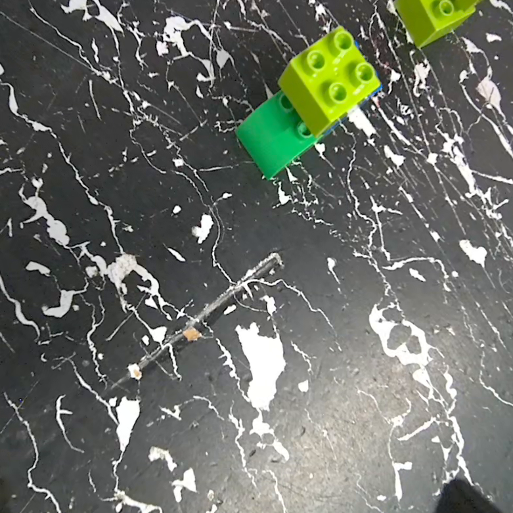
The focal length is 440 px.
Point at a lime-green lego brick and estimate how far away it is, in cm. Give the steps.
Pixel: (330, 80)
Endpoints: (306, 49), (349, 111)
Size in pixels = √((349 - 306)² + (111 - 49)²) = 75 px
Actual size ≈ 3.1 cm
Depth = focal length · actual size / size in pixels = 440 · 3.1 / 75 = 18.2 cm
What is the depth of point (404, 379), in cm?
24.8
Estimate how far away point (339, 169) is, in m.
0.254
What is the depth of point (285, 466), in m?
0.231
